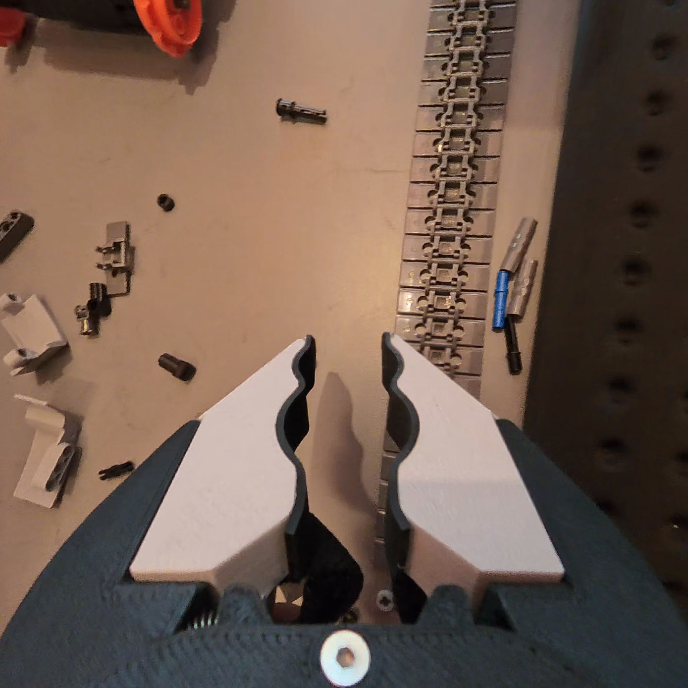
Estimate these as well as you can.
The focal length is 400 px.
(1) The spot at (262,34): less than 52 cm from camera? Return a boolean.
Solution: True
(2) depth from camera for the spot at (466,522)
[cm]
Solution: About 6.7 cm
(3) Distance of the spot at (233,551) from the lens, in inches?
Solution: About 2.5 in
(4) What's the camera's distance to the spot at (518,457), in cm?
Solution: About 8.1 cm
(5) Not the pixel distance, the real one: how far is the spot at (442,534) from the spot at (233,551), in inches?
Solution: About 1.4 in
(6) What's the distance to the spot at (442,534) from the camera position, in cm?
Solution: About 6.5 cm
